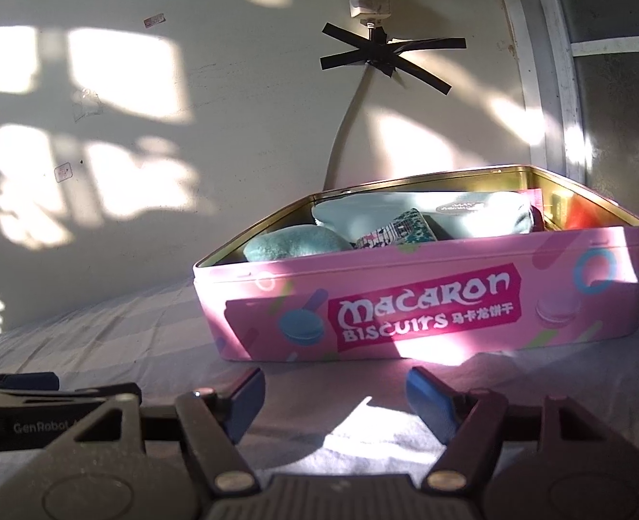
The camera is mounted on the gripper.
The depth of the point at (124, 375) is 25.7 centimeters.
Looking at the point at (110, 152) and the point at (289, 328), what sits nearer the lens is the point at (289, 328).
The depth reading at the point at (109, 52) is 39.3 centimeters.
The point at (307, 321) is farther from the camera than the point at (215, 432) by 14.2 centimeters.
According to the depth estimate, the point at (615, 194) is 40.6 centimeters from the camera.
